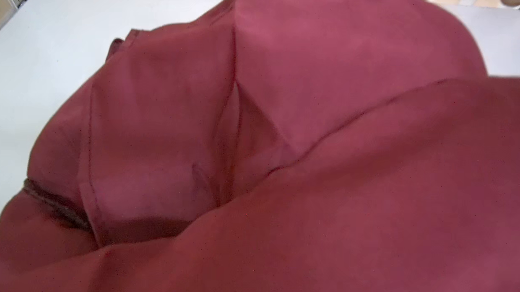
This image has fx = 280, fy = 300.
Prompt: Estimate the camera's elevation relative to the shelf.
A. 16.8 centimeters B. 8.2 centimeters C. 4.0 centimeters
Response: A.

